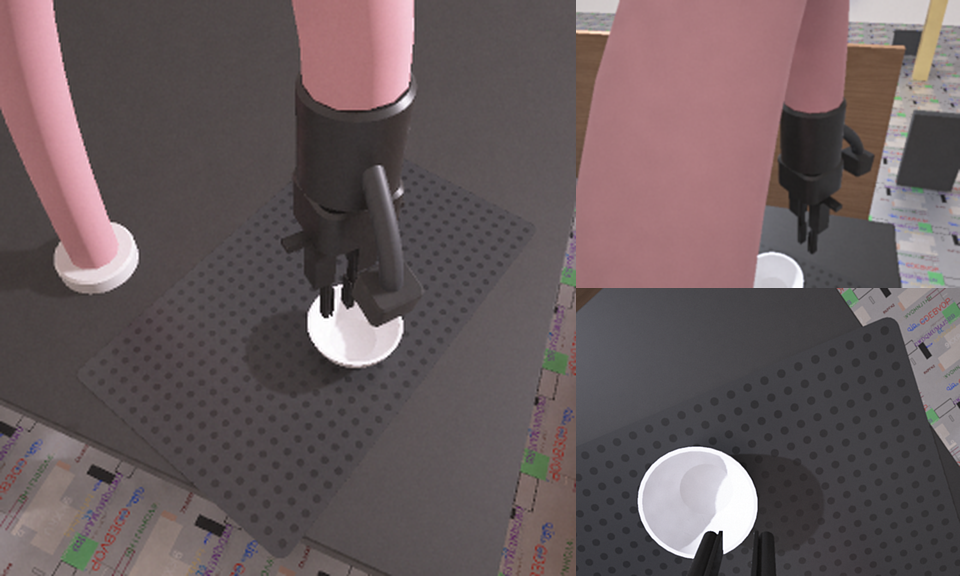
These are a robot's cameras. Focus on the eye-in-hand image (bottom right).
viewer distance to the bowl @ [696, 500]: 23 cm
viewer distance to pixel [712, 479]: 23 cm
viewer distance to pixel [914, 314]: 93 cm
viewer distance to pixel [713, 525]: 23 cm
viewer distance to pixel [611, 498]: 24 cm
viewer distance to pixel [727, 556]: 25 cm
